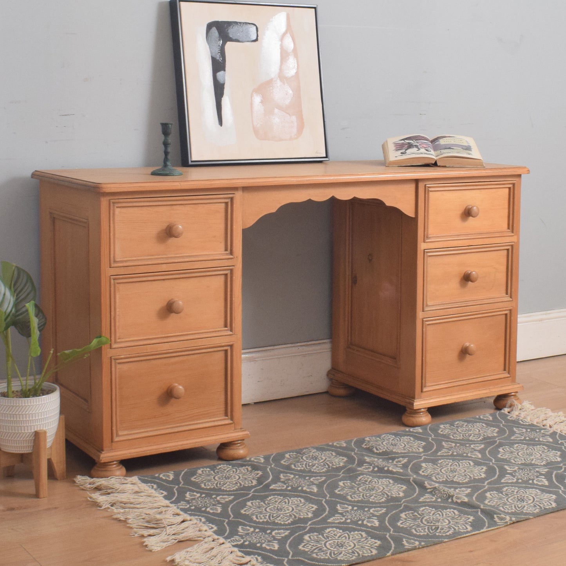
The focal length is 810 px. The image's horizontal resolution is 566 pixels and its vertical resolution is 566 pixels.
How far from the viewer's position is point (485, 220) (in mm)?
2615

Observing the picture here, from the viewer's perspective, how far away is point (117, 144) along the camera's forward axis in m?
2.49

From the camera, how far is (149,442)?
216 cm

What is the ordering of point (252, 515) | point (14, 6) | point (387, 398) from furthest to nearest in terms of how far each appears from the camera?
point (387, 398) → point (14, 6) → point (252, 515)

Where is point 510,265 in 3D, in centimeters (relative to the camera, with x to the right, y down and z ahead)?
(75, -6, 269)

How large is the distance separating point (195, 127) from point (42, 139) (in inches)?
18.0

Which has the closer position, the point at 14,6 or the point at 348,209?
the point at 14,6

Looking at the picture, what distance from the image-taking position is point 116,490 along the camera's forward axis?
2.03 m

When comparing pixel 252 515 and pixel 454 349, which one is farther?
pixel 454 349

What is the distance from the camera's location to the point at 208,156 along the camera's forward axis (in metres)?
2.54

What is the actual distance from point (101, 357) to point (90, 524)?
410 mm

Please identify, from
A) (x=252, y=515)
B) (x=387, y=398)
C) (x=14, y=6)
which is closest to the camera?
(x=252, y=515)

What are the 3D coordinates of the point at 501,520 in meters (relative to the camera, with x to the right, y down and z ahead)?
(0.51, 0.56, 1.90)

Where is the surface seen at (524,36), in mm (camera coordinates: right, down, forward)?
(947, -965, 3193)

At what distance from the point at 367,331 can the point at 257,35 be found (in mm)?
1042

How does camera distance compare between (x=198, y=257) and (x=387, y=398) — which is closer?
(x=198, y=257)

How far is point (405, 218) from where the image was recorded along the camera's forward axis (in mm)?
2539

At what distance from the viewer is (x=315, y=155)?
8.94 feet

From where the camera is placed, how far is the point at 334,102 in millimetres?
2834

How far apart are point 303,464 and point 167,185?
837mm

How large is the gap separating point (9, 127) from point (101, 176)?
0.39 m

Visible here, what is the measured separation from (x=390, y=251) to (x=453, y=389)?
19.4 inches

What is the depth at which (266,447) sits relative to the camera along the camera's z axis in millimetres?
2389
